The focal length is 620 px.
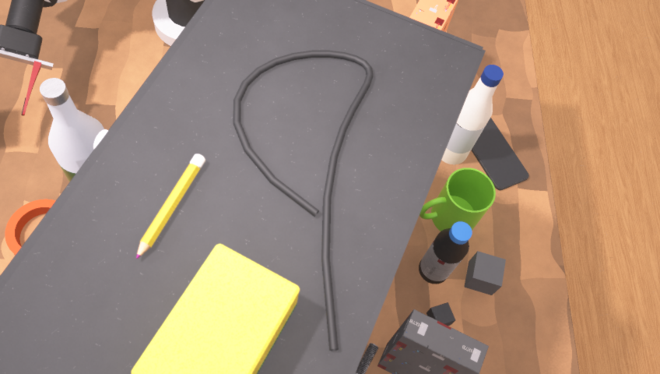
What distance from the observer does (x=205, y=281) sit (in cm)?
44.0

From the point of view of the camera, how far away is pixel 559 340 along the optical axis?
992 millimetres

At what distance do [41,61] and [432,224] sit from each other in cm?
68.8

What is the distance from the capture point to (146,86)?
0.566 metres

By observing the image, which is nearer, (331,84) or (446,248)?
(331,84)

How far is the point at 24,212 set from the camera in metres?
0.974

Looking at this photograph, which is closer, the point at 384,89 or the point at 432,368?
the point at 384,89

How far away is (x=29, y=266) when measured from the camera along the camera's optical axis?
47.2 centimetres

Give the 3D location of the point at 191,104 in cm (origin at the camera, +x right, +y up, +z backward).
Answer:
(-12.5, 7.4, -55.4)

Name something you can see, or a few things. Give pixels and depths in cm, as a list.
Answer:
- mug (466, 195): 107.4 cm
- pencil (170, 204): 49.7 cm
- bolt (366, 358): 92.8 cm
- bottle (445, 253): 91.2 cm

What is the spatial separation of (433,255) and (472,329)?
149 mm

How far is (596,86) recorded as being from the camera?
2131 millimetres

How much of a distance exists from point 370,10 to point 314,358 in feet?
1.158

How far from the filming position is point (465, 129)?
1.024m

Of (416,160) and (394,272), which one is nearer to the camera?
(394,272)

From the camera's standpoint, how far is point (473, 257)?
39.82 inches

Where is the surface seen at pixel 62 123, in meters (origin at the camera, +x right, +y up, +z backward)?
(-0.347, 0.082, -0.802)

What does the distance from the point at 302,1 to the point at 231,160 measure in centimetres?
19.8
